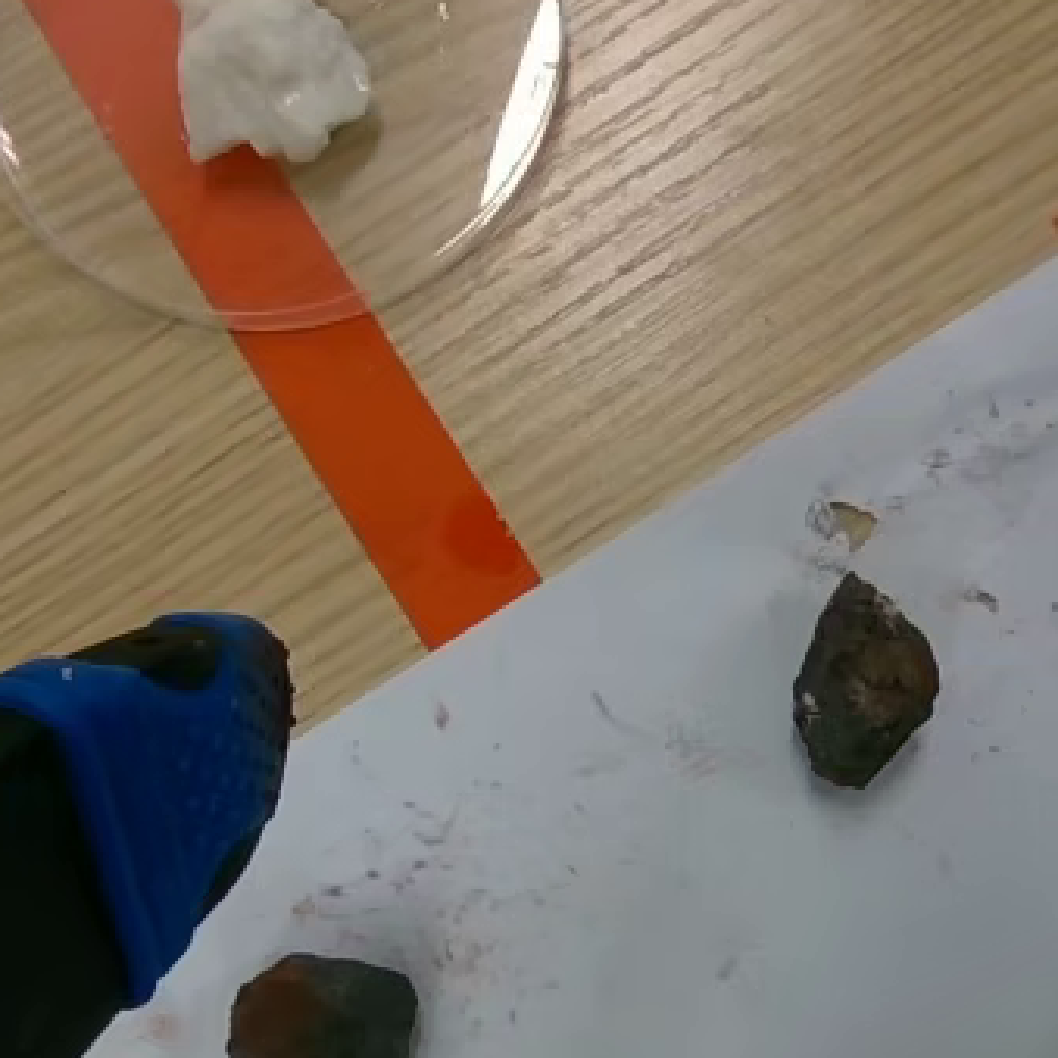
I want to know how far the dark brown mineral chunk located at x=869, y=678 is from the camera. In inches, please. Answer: 6.4 inches
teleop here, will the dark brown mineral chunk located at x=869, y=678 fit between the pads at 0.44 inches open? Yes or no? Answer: No
